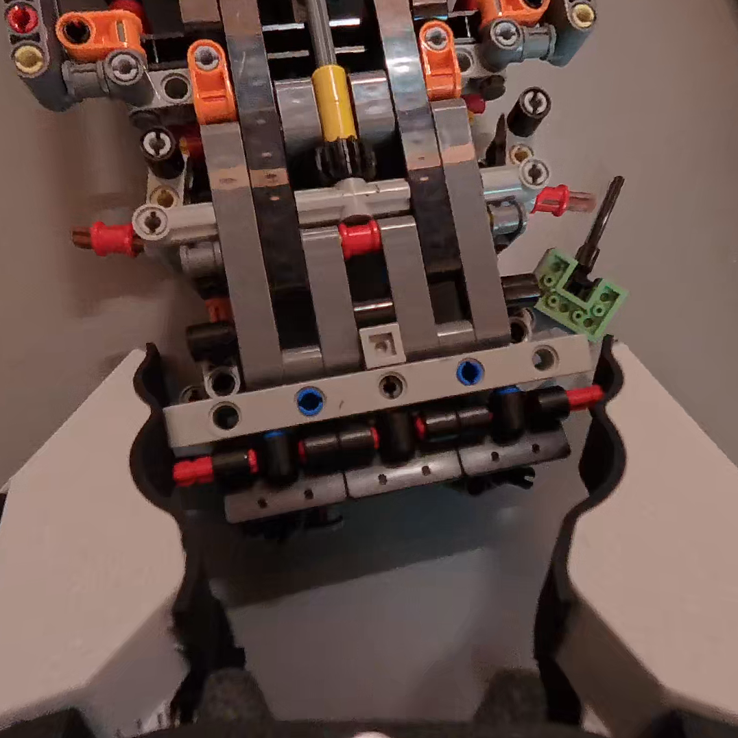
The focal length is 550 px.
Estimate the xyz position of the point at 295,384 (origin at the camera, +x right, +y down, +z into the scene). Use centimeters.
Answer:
(-1.4, 0.3, 10.6)

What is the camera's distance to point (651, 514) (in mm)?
79

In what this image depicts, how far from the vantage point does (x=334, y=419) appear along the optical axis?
111 millimetres

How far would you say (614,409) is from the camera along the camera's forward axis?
10.1cm

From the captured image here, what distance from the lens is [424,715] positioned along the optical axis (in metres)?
0.13

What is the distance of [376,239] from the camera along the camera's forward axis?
0.381 ft

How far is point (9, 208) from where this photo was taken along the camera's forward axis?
0.522 feet

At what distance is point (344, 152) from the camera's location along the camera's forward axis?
0.12 m

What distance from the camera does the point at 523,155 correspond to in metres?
0.13

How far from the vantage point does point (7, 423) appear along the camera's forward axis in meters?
0.15
